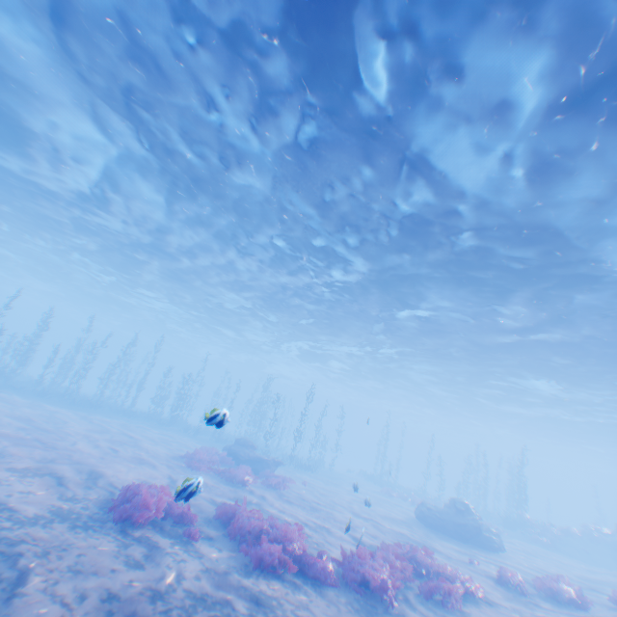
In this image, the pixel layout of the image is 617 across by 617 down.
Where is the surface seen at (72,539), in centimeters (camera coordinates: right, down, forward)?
(-504, 493, 659)

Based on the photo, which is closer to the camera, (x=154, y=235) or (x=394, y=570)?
(x=394, y=570)

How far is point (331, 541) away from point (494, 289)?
14.0 meters

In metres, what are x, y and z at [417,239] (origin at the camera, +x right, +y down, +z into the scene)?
(5.06, -3.19, 14.27)

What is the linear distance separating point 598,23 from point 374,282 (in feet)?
44.1

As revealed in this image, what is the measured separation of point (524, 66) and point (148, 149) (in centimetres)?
1391

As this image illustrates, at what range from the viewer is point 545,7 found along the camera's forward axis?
6477 millimetres

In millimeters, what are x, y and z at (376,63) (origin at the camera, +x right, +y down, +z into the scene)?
(1818, -6561, 8250)

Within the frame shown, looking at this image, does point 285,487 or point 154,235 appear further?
point 154,235

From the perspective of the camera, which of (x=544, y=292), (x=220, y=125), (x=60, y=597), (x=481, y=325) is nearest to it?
(x=60, y=597)

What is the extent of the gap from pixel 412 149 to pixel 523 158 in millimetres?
3343

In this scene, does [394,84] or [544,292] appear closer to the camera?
[394,84]

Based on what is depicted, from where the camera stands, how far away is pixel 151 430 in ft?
83.6

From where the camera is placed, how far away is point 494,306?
696 inches

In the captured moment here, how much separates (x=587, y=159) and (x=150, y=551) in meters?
15.5

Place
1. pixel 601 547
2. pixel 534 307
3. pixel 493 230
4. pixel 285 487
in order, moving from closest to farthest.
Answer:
pixel 493 230, pixel 534 307, pixel 285 487, pixel 601 547

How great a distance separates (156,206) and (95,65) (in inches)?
310

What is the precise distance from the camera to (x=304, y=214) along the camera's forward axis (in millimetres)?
14875

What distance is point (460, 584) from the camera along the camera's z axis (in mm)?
9172

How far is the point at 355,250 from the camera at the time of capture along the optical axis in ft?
53.8

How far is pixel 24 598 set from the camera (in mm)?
4742

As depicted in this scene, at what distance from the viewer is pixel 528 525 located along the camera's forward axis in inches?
1125

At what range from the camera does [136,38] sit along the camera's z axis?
30.8 feet
